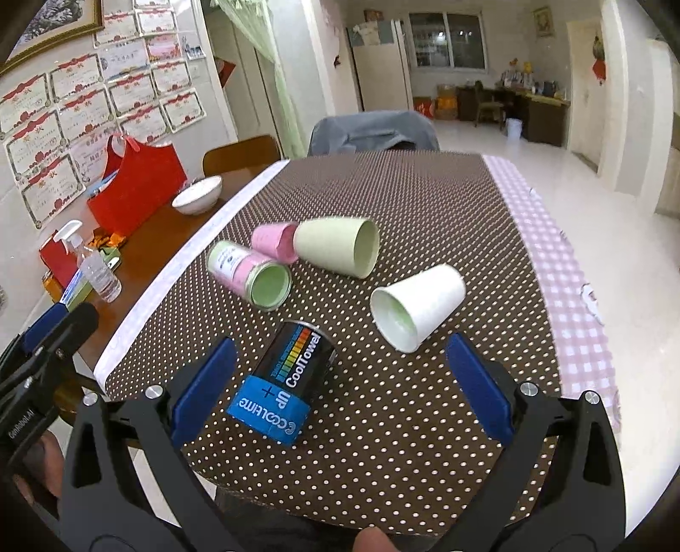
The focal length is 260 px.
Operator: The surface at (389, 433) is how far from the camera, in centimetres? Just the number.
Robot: 20.0
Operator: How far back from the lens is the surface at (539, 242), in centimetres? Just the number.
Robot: 34.1
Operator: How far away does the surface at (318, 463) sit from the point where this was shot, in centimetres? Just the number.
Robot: 18.7
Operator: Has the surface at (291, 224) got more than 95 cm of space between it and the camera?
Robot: no
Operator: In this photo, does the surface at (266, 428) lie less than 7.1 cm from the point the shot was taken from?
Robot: no
